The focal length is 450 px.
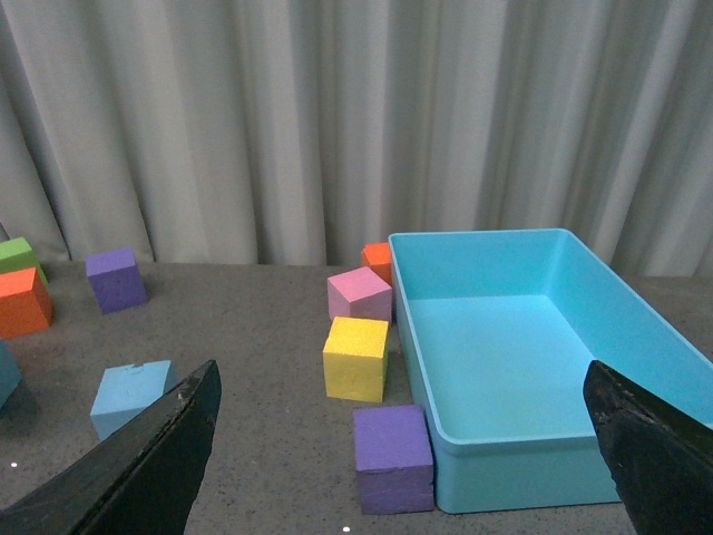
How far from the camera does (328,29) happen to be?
1.930 feet

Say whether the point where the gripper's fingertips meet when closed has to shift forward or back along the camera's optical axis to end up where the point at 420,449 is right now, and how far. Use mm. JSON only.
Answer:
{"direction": "forward", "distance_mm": 235}

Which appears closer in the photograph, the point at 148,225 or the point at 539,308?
the point at 539,308

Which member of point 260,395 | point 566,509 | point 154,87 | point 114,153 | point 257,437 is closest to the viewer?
point 566,509

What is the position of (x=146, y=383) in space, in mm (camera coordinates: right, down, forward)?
(-191, 101, 400)

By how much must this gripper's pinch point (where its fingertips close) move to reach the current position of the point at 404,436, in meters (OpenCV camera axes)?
(0.030, 0.105, 0.245)

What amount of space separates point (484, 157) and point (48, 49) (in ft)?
1.891

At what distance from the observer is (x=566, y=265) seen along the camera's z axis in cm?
58.0

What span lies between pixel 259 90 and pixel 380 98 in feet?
0.547

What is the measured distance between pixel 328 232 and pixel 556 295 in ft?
1.173

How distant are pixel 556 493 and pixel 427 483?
10.1 centimetres

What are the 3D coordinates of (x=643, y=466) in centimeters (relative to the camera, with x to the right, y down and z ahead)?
(5.3, 3.6, 8.1)

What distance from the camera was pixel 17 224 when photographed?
0.685 metres

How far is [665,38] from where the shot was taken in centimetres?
54.2

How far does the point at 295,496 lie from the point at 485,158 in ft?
1.600

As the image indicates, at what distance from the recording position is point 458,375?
49.1 centimetres

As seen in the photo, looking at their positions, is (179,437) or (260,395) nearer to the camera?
(179,437)

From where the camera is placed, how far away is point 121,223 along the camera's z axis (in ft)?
2.235

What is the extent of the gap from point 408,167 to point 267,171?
213 millimetres

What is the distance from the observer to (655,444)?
0.078m

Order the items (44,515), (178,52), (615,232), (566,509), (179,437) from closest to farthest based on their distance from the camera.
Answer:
(44,515)
(179,437)
(566,509)
(178,52)
(615,232)

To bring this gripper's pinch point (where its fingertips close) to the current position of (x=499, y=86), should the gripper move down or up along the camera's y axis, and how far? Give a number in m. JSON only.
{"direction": "up", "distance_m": 0.265}

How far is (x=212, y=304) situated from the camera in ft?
2.035

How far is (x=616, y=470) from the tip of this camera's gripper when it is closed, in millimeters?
49

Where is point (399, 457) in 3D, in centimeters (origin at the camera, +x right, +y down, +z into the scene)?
(3.2, 13.8, 33.0)

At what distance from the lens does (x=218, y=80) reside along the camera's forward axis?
1.903 feet

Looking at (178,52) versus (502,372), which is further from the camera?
(178,52)
